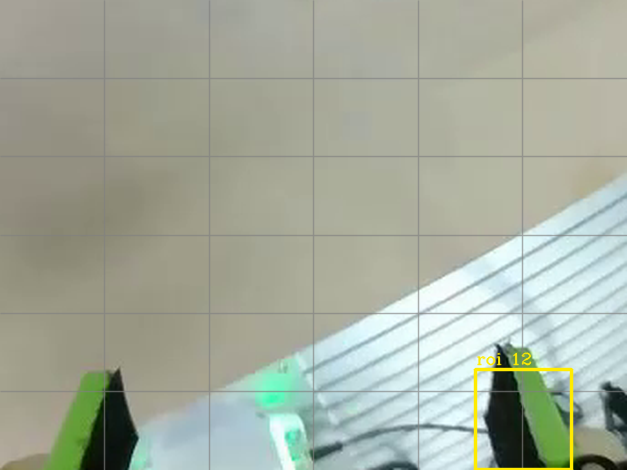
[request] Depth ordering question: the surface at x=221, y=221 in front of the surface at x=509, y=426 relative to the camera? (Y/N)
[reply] N
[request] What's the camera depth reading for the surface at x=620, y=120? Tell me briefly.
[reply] Approximately 47.6 centimetres.
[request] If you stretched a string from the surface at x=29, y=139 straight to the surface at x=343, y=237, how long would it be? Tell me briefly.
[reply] 21.6 centimetres
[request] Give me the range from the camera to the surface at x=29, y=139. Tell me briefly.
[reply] 36.5 centimetres.
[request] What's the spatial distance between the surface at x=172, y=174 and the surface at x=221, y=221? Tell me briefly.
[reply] I get 4.6 centimetres.
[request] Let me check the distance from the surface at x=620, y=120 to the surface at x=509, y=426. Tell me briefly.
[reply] It's about 42.2 centimetres.
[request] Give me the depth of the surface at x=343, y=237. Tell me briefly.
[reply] That's 45.1 centimetres.
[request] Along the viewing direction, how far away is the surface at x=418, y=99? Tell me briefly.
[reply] About 42.3 centimetres.
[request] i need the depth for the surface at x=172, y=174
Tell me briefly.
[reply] About 39.9 centimetres.
